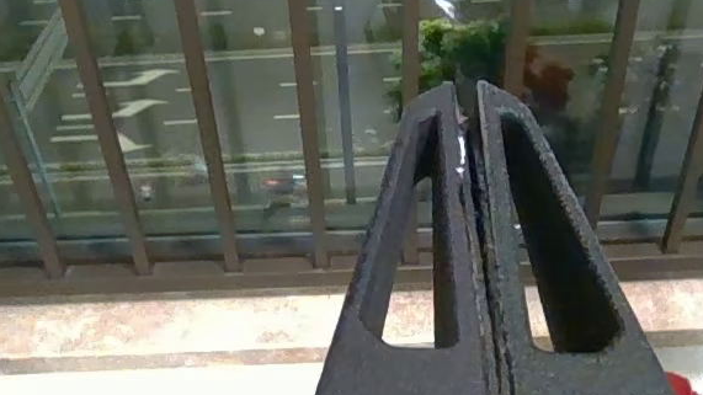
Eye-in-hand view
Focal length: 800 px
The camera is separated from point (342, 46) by 97 cm.
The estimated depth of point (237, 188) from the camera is 112 cm.
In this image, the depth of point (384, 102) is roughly 103 cm.
